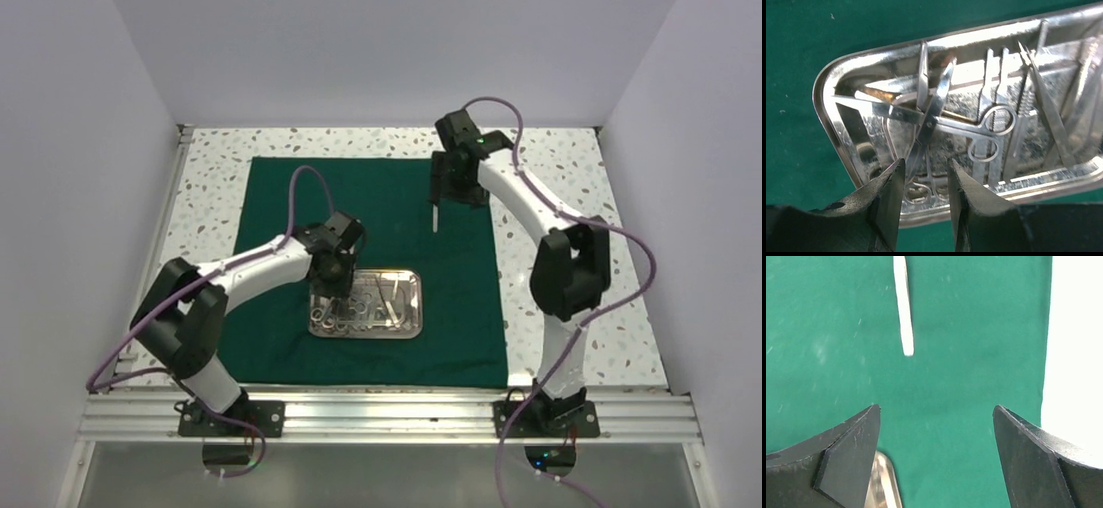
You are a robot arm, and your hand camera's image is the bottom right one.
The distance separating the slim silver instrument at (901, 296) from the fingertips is 127 mm.
